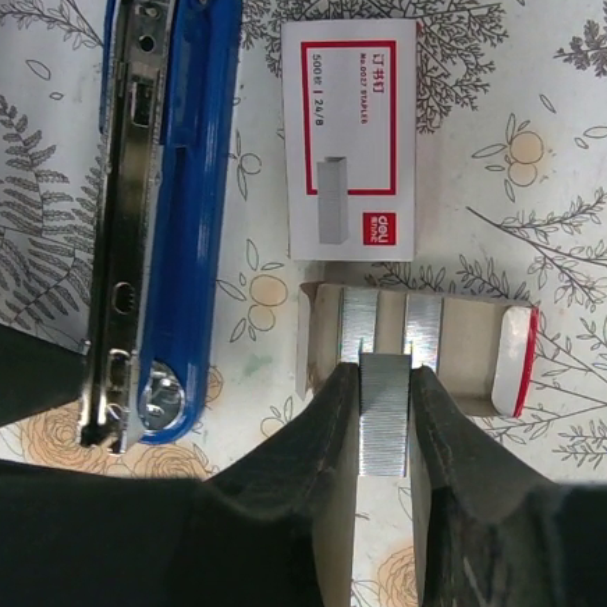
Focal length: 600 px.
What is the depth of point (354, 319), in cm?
19.5
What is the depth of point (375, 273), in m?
0.20
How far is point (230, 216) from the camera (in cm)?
19.6
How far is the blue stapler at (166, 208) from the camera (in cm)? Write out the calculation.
Actual size ≈ 3.4 cm
Opposite edges: (100, 204), (222, 212)
Apparent size = sqrt((222 - 100)^2 + (212 - 204)^2) = 122 px
Distance = focal length * actual size / apparent size = 600 * 3.4 / 122 = 16.7 cm
